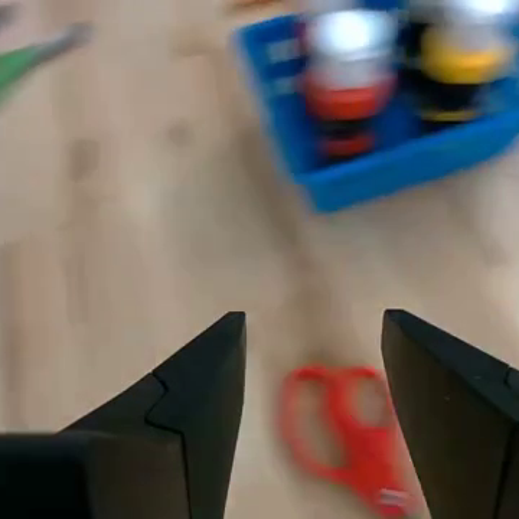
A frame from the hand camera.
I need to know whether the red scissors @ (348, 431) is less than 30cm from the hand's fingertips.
yes
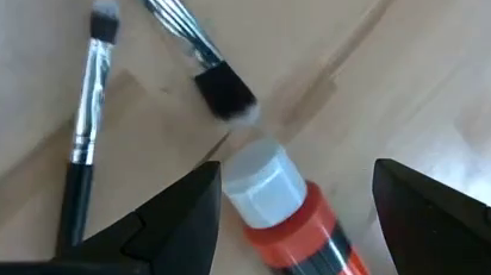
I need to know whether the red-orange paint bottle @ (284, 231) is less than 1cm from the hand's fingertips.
no
